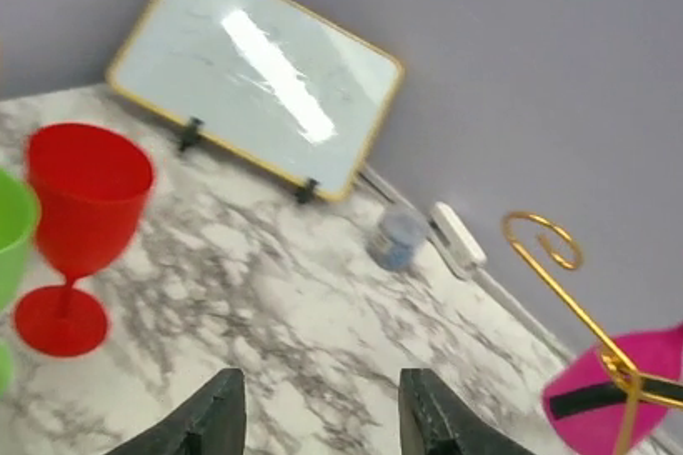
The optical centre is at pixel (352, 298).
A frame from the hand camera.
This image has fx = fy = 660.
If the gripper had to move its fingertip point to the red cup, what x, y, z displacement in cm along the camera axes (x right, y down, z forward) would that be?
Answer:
[-18.3, -10.7, 32.1]
